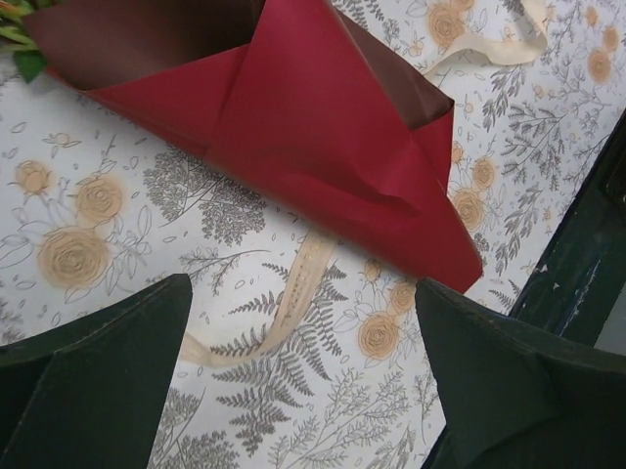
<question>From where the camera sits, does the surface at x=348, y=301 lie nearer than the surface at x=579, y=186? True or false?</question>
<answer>True</answer>
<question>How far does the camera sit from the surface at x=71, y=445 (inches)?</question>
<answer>3</answer>
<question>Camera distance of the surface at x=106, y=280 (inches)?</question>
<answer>10</answer>
